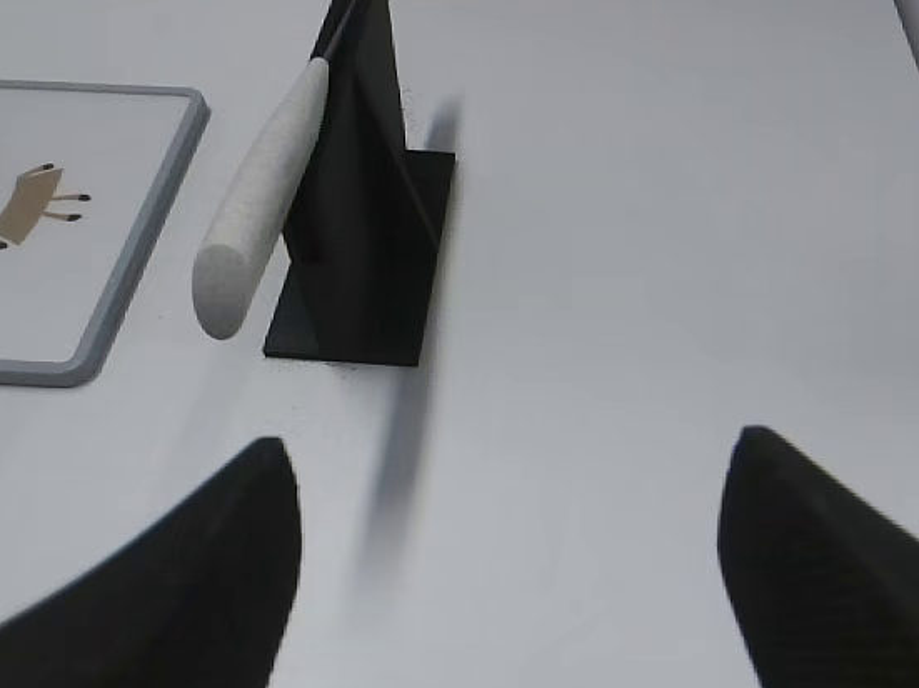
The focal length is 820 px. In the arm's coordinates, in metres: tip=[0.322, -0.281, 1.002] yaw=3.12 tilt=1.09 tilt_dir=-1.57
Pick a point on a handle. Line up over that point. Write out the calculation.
Handle: at (261, 194)
Spot straight below the gripper: below the image
Gap right in the image ≈ -0.086 m
Gap up in the image ≈ 0.157 m
Image right, in the arm's axes = (cos(yaw), sin(yaw)) = (cos(3.12), sin(3.12)) = (-1.000, 0.022)
Image up, in the arm's axes = (-sin(yaw), cos(yaw)) = (-0.022, -1.000)
Move = gap right × image right + gap up × image up = -0.086 × (-1.000, 0.022) + 0.157 × (-0.022, -1.000) = (0.083, -0.159) m
New position = tip + move = (0.322, -0.281) + (0.083, -0.159) = (0.405, -0.440) m
Distance to move = √(0.083² + (-0.159)²) = 0.179 m
Lined up before moving (within 0.02 m)? 0.179 ≥ 0.02, so no
